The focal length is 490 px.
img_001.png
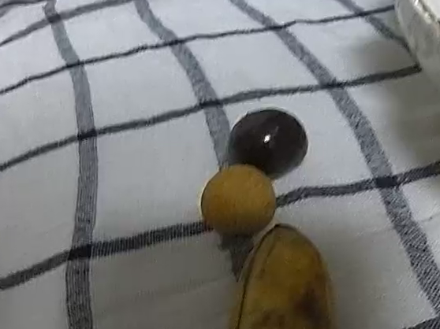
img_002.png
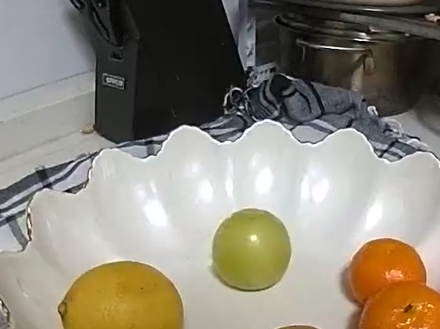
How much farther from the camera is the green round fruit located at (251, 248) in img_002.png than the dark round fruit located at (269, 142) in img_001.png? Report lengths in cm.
12.1cm
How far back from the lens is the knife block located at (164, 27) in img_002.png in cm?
43.9cm
